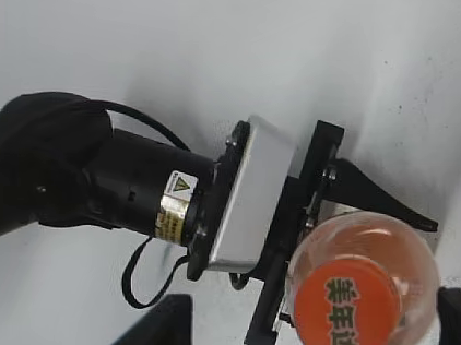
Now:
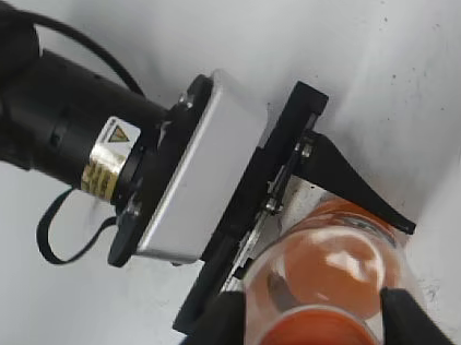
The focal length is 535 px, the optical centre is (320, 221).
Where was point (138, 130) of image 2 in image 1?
[195, 178]
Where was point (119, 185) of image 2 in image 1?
[185, 225]
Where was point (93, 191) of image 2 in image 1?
[165, 234]
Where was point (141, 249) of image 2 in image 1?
[212, 261]
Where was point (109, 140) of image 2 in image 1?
[174, 189]
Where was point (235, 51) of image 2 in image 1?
[264, 109]
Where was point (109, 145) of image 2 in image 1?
[174, 194]
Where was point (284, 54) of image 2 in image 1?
[304, 104]
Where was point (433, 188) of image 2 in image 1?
[451, 195]
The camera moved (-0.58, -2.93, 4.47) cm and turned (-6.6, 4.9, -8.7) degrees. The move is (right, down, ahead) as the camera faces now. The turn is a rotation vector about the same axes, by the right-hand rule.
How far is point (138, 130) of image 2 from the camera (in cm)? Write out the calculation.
Same point in image 1: (195, 178)
Lens distortion: small
Without the rotation = (195, 178) rotated by (6.6, -4.9, 8.7) degrees = (156, 91)
Disparity in y = 91 - 130 = -39 px
Pixels from centre = 91 - 221 = -130 px
Depth = (focal length · move down - pixels from centre · move ahead) / disparity = (535 · (-2.93) - (-130) · 4.47) / (-39) = (-1567.55 - (-581.1)) / (-39) = -986.45 / (-39) = 25.3 cm
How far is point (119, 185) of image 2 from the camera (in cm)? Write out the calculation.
Same point in image 1: (185, 225)
Lens distortion: small
Without the rotation = (185, 225) rotated by (6.6, -4.9, 8.7) degrees = (140, 138)
Disparity in y = 138 - 185 = -47 px
Pixels from centre = 138 - 221 = -83 px
Depth = (focal length · move down - pixels from centre · move ahead) / disparity = (535 · (-2.93) - (-83) · 4.47) / (-47) = (-1567.55 - (-371.01)) / (-47) = -1196.54 / (-47) = 25.5 cm
